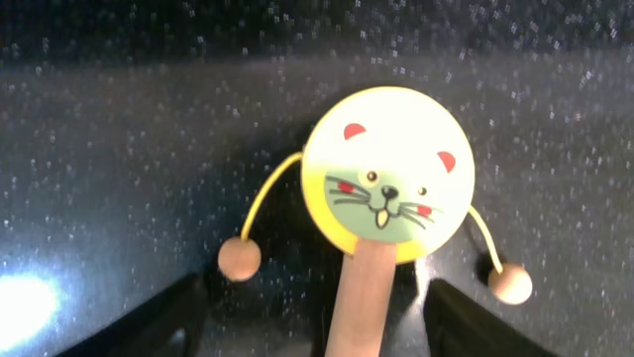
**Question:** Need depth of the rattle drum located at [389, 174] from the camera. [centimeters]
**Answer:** It's about 8.4 centimeters away.

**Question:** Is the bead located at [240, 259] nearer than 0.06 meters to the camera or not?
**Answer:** no

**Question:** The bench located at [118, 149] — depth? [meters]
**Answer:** That's 0.094 meters.

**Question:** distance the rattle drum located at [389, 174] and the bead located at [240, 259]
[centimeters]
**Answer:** It's about 4.7 centimeters.

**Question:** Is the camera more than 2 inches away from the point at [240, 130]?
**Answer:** yes

